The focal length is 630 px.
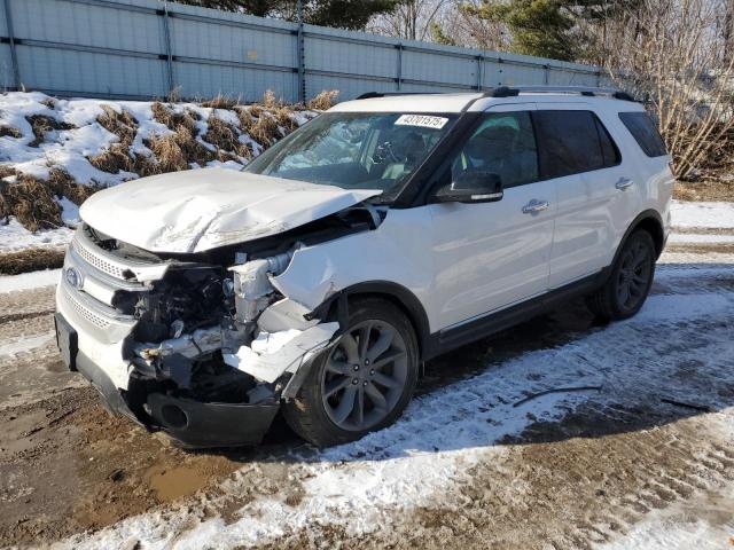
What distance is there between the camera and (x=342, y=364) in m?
3.33

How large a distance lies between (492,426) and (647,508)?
930 millimetres

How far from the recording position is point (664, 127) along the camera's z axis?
1512 cm

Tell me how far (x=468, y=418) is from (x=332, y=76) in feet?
44.1

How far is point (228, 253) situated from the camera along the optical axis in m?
3.01

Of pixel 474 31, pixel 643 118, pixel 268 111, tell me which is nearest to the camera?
pixel 643 118

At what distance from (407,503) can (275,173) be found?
2.40 meters

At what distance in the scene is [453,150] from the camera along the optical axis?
3.81 metres

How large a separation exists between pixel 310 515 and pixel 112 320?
1292mm

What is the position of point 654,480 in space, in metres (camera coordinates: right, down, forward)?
(1.46, 1.04, 3.18)

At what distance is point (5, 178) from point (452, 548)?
8254 mm

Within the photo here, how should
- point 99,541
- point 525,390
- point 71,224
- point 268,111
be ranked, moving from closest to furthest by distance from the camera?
1. point 99,541
2. point 525,390
3. point 71,224
4. point 268,111

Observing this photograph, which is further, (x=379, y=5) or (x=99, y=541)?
(x=379, y=5)

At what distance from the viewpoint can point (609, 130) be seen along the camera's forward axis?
518cm

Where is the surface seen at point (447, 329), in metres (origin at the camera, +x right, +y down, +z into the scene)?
(0.49, 0.33, 3.82)

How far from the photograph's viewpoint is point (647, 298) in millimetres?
6273

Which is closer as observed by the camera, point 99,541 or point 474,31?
point 99,541

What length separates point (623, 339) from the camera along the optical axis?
5125 millimetres

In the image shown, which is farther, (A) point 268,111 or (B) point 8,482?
(A) point 268,111

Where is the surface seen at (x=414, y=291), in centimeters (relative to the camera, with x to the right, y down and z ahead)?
(27, 9, 351)

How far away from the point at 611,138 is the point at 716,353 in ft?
6.19

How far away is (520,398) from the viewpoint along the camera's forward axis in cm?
400

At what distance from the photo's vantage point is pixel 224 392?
3.13m
